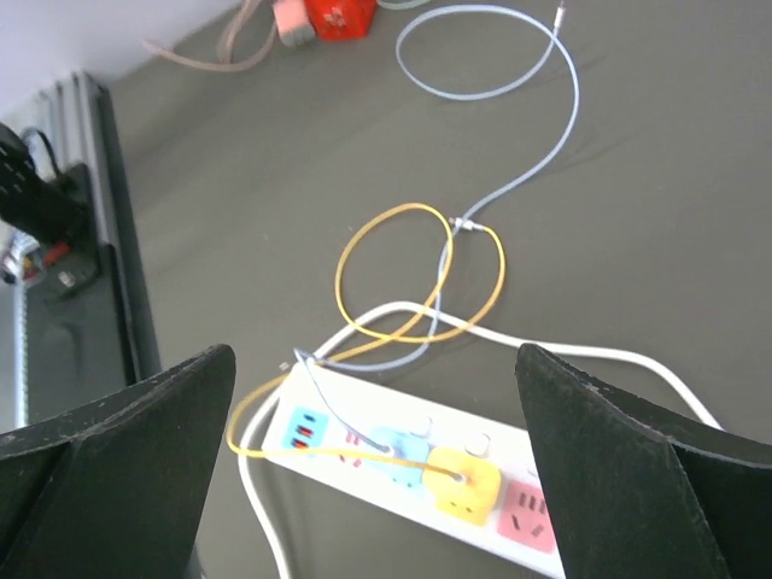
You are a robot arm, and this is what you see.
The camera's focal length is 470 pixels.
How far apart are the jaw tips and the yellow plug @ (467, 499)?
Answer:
About 15.8 cm
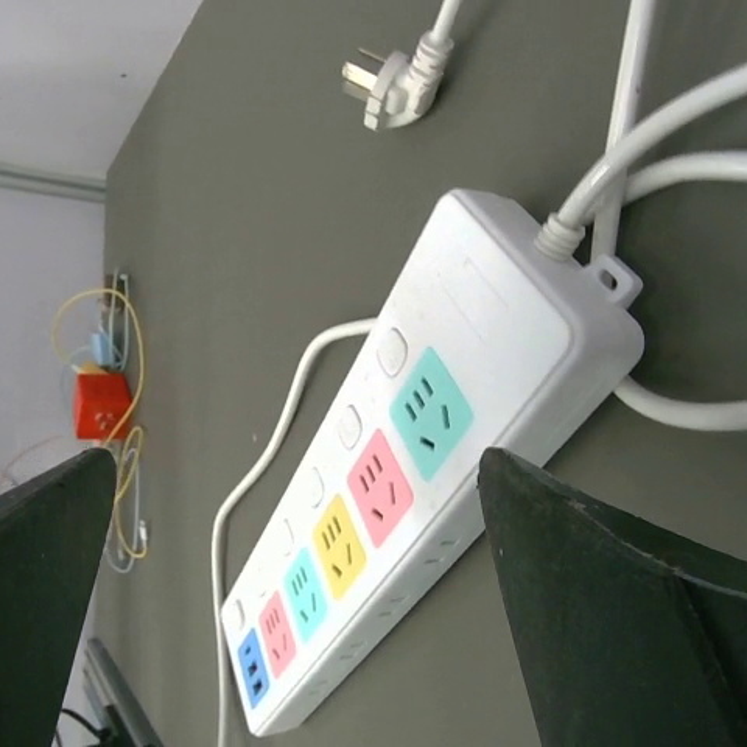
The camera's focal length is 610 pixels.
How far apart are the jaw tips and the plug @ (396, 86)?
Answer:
About 18.4 cm
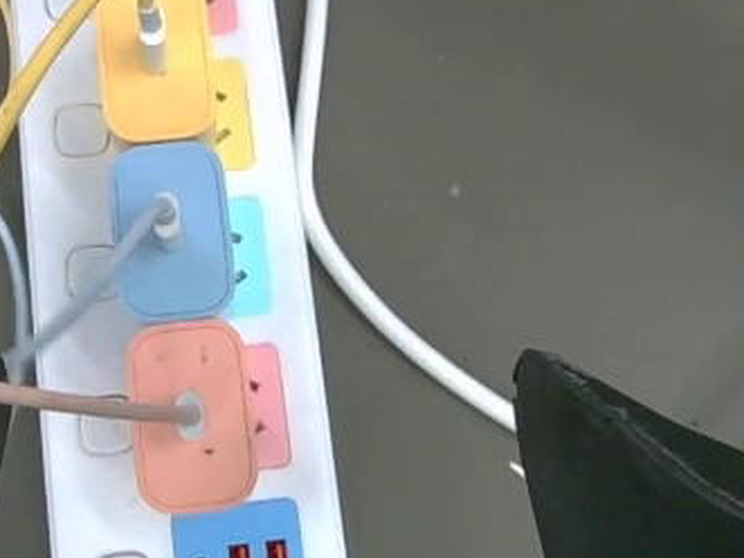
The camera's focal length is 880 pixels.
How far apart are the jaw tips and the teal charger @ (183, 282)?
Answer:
About 5.6 cm
